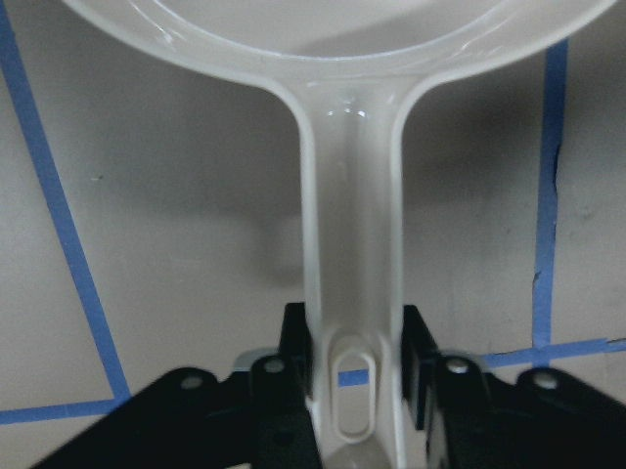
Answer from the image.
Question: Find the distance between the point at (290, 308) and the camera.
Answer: About 147 mm

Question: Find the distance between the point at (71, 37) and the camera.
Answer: About 199 mm

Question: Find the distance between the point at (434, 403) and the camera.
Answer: About 98 mm

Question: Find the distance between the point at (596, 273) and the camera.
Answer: About 237 mm

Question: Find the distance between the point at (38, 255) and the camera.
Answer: About 226 mm

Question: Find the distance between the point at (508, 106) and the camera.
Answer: About 212 mm

